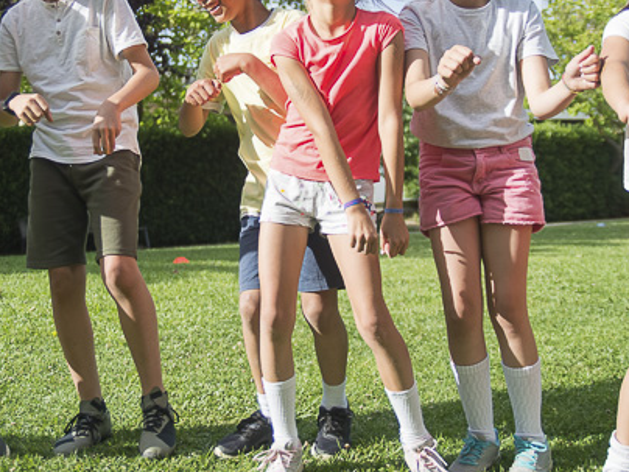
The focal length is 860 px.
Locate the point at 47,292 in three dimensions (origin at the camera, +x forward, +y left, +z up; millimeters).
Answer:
(6865, 2114, -440)

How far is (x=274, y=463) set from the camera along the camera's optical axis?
2833 mm

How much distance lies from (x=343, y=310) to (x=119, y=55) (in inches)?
137

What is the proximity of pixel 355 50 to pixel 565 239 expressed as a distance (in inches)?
410

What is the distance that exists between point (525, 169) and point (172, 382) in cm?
213

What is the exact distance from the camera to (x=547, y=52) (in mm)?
2932

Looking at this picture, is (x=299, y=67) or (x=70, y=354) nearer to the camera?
(x=299, y=67)

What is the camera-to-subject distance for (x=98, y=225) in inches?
128

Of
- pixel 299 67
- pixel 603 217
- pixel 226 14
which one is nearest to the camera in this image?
pixel 299 67

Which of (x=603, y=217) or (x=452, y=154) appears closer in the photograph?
(x=452, y=154)

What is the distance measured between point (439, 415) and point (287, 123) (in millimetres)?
1451

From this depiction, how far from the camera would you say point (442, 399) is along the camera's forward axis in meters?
3.91

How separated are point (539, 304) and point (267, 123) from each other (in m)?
3.74

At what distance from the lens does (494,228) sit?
293 cm

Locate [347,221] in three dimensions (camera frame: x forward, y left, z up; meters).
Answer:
(2.78, -0.11, 0.05)

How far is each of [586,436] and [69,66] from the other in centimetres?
240

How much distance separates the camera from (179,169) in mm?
15397

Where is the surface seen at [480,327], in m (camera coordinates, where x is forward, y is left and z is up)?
(3.01, -0.57, -0.32)

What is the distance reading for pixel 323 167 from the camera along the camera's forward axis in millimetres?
2849

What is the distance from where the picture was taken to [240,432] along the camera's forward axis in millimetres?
3225

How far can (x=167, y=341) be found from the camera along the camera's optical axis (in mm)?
5164

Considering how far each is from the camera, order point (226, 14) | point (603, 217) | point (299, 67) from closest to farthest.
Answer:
point (299, 67) < point (226, 14) < point (603, 217)

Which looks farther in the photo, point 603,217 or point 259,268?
point 603,217
